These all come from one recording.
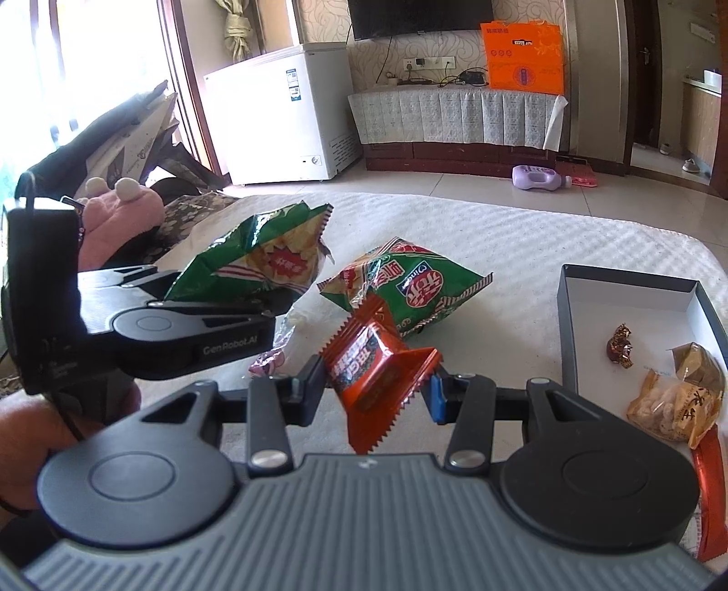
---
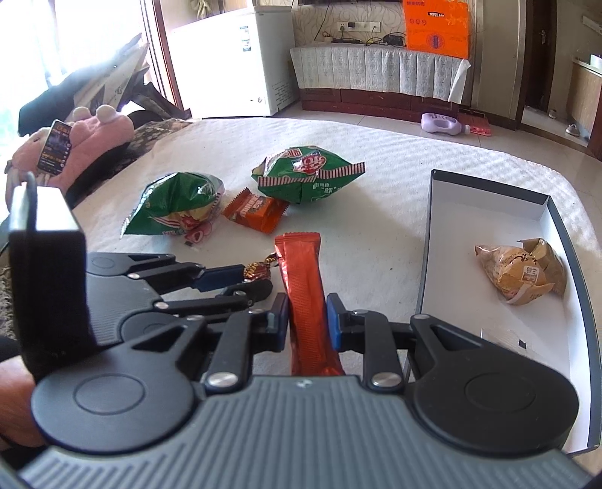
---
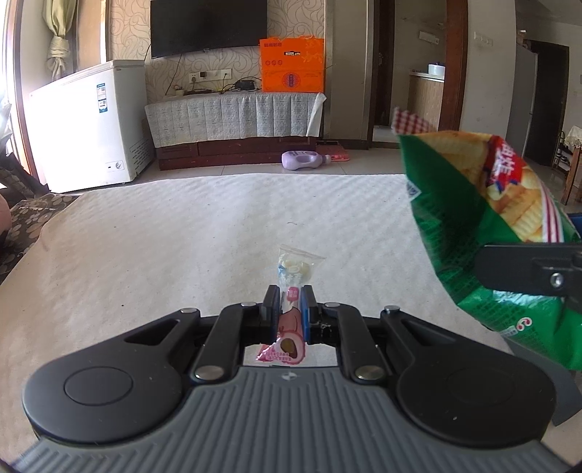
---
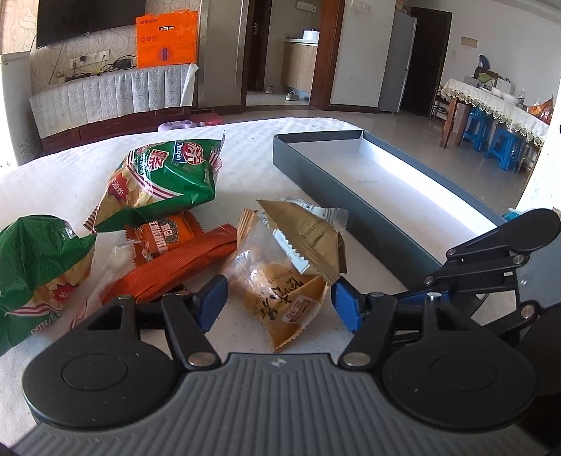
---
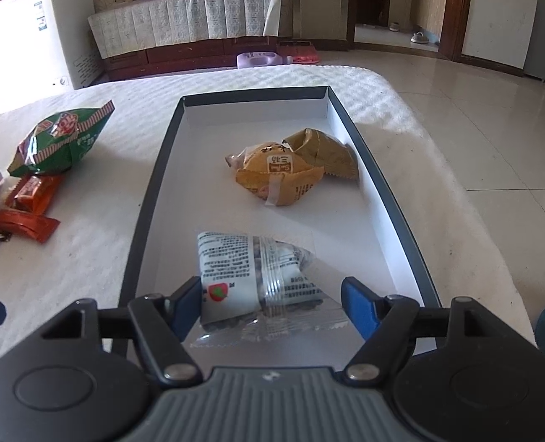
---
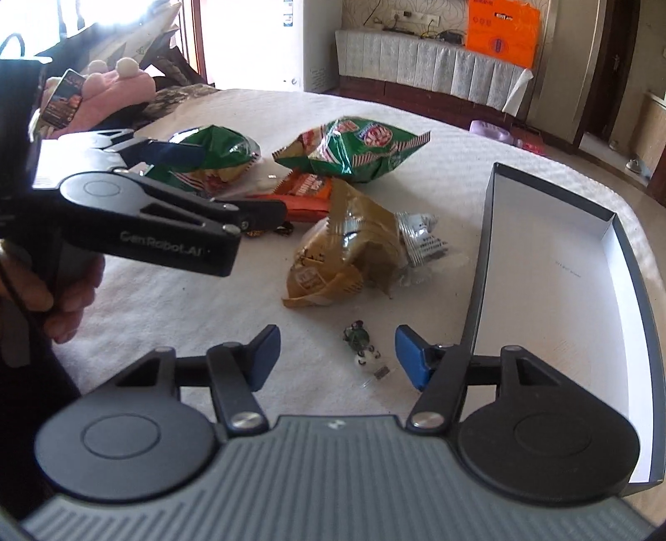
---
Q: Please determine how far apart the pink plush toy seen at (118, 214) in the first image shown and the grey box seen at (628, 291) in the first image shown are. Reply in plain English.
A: ~79.7 centimeters
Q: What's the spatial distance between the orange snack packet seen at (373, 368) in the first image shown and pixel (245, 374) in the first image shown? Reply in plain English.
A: I'd say 22.1 centimeters.
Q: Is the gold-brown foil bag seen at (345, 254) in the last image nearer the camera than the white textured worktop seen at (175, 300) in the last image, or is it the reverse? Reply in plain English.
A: the gold-brown foil bag
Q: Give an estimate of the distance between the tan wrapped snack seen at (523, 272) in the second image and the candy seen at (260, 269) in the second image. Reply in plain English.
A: The distance is about 23.3 centimeters.
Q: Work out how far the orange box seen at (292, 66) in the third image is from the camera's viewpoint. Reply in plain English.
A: 154.3 centimeters.
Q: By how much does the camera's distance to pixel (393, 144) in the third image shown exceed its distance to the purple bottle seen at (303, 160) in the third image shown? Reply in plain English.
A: Roughly 69.2 centimeters.
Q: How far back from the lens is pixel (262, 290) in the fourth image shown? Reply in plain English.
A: 14.3 centimeters from the camera.
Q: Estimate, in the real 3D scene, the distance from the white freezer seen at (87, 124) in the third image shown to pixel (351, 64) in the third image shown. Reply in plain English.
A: The distance is about 205.1 centimeters.
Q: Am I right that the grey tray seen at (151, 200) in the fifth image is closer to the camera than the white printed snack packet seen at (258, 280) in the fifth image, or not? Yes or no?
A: no
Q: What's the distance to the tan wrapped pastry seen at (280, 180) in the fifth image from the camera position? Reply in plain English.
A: I'd estimate 22.4 centimeters.
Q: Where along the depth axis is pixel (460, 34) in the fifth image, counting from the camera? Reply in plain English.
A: Roughly 187.6 centimeters.
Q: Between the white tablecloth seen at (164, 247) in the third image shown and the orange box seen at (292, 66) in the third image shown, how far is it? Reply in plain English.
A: approx 164.1 centimeters
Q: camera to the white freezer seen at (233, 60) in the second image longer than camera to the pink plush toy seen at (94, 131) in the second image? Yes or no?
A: yes
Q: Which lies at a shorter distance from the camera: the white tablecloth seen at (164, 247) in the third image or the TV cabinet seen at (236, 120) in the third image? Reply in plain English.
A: The nearer one is the white tablecloth.
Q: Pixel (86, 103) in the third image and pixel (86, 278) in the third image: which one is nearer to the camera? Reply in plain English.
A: Pixel (86, 278) in the third image, by the look of it.
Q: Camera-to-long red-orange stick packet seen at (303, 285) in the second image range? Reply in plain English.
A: I'd estimate 14.2 centimeters.
